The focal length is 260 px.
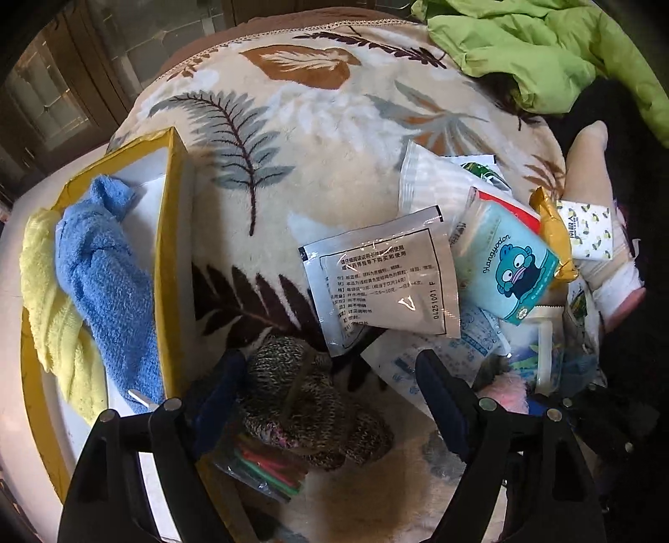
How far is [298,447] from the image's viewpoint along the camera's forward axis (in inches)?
3.54

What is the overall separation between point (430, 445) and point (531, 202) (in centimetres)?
18.8

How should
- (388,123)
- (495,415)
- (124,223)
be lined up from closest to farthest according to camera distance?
1. (495,415)
2. (124,223)
3. (388,123)

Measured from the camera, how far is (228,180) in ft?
0.544

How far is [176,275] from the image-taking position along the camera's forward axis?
0.114 meters

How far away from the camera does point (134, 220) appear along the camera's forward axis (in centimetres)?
15.2

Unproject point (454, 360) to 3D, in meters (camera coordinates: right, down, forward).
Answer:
(0.063, 0.040, 0.118)

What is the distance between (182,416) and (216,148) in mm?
192

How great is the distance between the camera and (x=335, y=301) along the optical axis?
0.459 feet

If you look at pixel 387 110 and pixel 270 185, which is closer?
pixel 270 185

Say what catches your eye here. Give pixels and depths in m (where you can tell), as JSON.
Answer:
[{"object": "yellow cloth", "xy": [46, 301]}, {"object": "blue towel", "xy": [105, 284]}, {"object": "grey sachet", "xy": [385, 276], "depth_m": 0.133}, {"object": "yellow-rimmed box", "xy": [167, 234], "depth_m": 0.110}, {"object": "leaf-print blanket", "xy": [293, 138], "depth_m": 0.178}, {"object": "green jacket", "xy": [544, 46]}]

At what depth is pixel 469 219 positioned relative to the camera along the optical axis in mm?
119

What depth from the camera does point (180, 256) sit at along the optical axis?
124 mm

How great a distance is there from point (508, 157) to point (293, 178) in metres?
0.224

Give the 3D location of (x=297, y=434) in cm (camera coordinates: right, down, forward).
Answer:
(-1.4, 6.1, 9.0)

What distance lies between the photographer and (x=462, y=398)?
73mm

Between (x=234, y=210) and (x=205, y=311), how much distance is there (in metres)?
0.069

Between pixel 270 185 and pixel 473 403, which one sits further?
pixel 270 185
